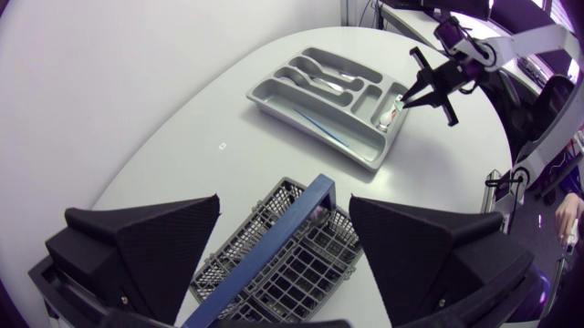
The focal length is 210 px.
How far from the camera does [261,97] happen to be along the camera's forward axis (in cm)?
54.3

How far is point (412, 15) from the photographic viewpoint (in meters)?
0.83

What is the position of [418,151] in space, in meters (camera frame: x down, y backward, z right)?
(0.007, -0.398, 0.305)

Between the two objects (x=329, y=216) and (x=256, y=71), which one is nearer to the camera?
(x=329, y=216)

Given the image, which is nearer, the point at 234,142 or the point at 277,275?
the point at 277,275

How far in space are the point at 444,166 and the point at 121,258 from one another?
0.52 m

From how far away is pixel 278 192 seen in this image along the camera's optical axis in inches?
11.24

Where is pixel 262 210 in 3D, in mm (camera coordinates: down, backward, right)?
(84, -270, -29)

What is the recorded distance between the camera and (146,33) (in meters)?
0.41

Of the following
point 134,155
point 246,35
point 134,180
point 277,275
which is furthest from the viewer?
point 246,35

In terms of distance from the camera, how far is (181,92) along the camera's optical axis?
613 mm

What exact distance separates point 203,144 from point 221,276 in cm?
36.5

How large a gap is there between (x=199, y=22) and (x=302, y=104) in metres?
0.43

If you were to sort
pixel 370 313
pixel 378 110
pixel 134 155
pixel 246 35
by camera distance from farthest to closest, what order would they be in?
pixel 246 35 → pixel 134 155 → pixel 378 110 → pixel 370 313

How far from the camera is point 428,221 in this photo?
0.151 ft

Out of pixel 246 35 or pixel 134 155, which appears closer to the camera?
pixel 134 155

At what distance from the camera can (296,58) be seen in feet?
1.87

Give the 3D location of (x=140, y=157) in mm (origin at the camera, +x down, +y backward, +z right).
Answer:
(26, -532, -441)

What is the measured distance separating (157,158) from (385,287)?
0.60 meters

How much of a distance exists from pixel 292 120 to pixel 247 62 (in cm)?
39.5

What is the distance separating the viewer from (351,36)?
0.72 meters

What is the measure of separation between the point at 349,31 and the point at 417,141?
0.59 metres

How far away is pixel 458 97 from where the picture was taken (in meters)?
0.47
